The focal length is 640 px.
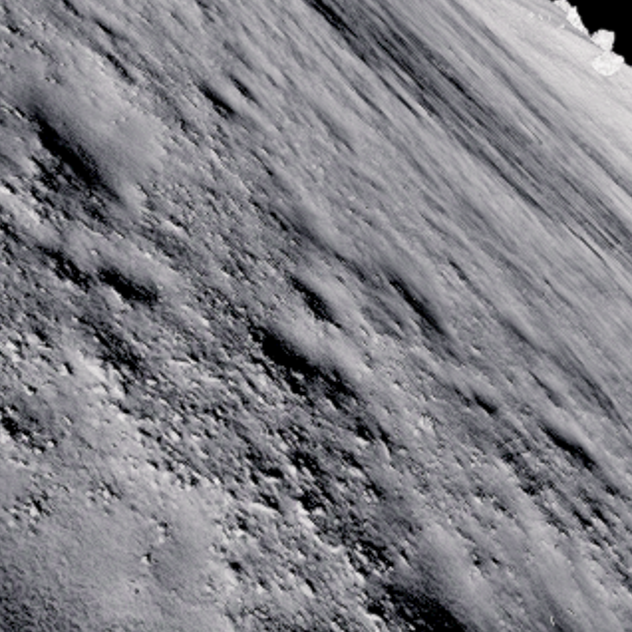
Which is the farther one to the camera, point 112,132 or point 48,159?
point 112,132

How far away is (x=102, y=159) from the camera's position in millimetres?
5336

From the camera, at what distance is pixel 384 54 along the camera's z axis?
60.5 feet

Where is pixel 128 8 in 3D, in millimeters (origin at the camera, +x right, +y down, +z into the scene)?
(-2261, -3743, 7965)

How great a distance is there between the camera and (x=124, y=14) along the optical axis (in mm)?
7755

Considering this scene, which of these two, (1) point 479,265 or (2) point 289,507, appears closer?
(2) point 289,507

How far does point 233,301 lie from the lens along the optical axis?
16.9 ft

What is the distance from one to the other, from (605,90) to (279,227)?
3220 inches

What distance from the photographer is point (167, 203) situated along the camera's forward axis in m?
5.52

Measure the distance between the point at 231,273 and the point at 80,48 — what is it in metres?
2.95

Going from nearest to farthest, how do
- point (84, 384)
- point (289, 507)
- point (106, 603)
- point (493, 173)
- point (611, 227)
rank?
point (106, 603) → point (84, 384) → point (289, 507) → point (493, 173) → point (611, 227)

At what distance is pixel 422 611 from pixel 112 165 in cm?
415

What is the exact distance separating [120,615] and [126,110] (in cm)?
473

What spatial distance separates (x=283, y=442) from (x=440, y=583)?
4.89 ft

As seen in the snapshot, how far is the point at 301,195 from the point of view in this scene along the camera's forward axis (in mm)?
7490

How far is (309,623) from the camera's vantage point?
11.5 feet

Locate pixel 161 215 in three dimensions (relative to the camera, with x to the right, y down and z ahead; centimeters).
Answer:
(-125, -83, 534)

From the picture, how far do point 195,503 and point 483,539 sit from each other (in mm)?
2663

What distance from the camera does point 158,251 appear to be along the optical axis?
195 inches

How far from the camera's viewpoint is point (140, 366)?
4024mm

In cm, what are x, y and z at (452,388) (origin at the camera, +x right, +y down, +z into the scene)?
(145, 76, 660)

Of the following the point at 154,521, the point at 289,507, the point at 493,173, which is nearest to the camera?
the point at 154,521
